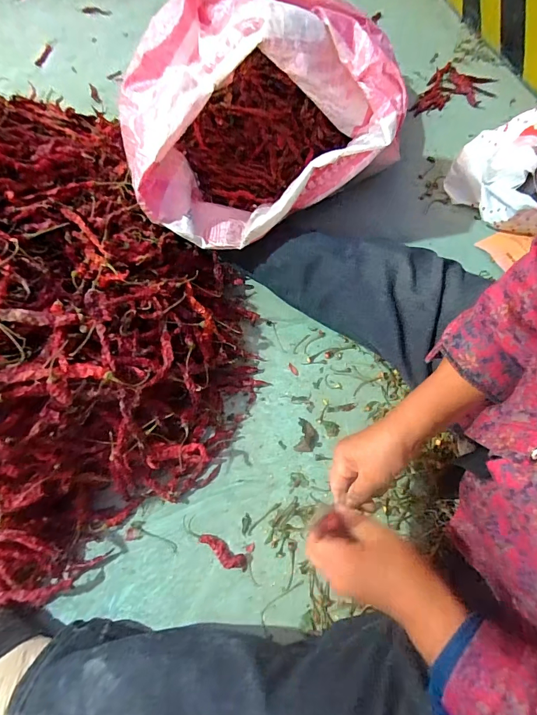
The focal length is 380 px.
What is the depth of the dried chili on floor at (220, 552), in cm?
48.9
